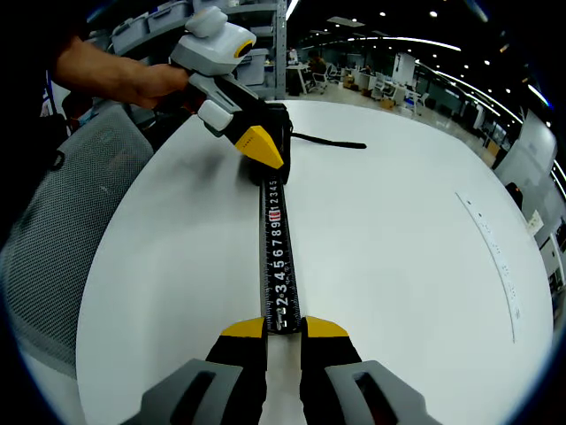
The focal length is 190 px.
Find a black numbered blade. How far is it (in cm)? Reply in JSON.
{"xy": [281, 312], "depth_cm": 11.1}
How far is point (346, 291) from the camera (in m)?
0.144
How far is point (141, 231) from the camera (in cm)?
17.7
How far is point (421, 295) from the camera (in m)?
0.138
